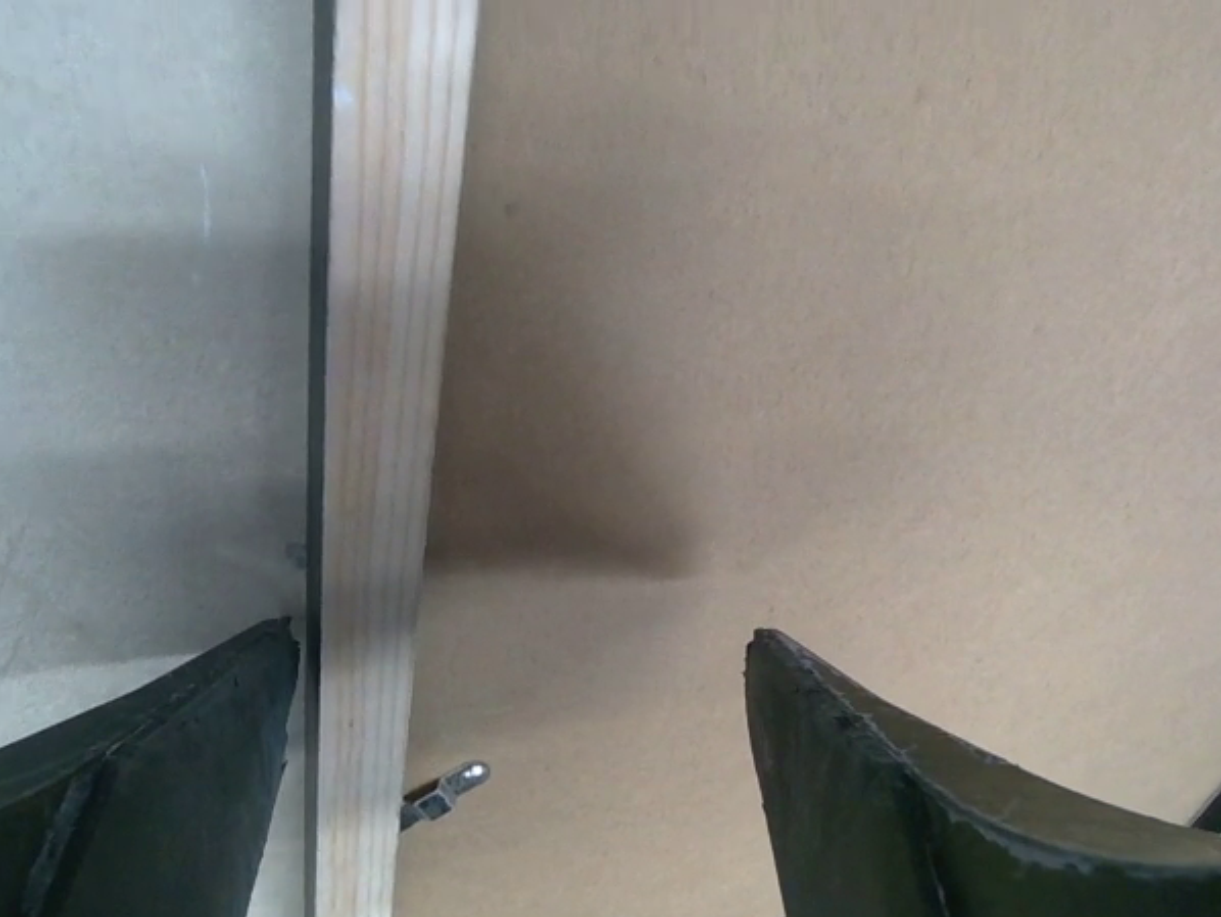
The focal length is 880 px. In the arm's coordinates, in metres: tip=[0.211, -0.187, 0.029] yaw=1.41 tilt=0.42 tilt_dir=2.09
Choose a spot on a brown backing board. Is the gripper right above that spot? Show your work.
Brown backing board: pixel (936, 342)
Spot straight below the gripper: (501, 596)
Error right in the image ≈ 0.082 m
Error up in the image ≈ 0.040 m
Image right, in the arm's axes = (cos(yaw), sin(yaw)) = (cos(1.41), sin(1.41)) = (0.160, 0.987)
Image up, in the arm's axes = (-sin(yaw), cos(yaw)) = (-0.987, 0.160)
Move = error right * image right + error up * image up = 0.082 * (0.160, 0.987) + 0.040 * (-0.987, 0.160) = (-0.026, 0.087) m
Goal = tip + move = (0.211, -0.187) + (-0.026, 0.087) = (0.185, -0.100) m
Distance to move = sqrt((-0.026)^2 + 0.087^2) = 0.091 m
Lined up (within 0.02 m)? 0.091 >= 0.02, so no
